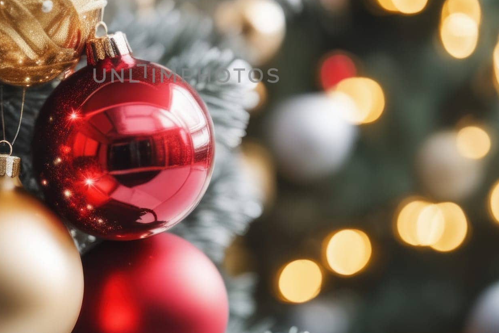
[request] Quick sanity check: the blurred white ornament at (312,136) more than 14 inches out from the camera?
[reply] Yes
[request] Estimate how far the blurred white ornament at (312,136) lies from the red bauble at bottom at (150,312) in the physical scene.
[reply] 11.7 inches
[request] Depth to the red bauble at bottom at (150,312), please.
[reply] 14.0 inches
[request] How much extra distance from the camera does point (372,277) have compared with point (132,208)?
[reply] 13.7 inches
[request] What is the distance between the camera and point (363,100)?
[reply] 26.8 inches
[request] Measure the straight-line distance from point (363,100) to point (132,208).
[reply] 15.1 inches
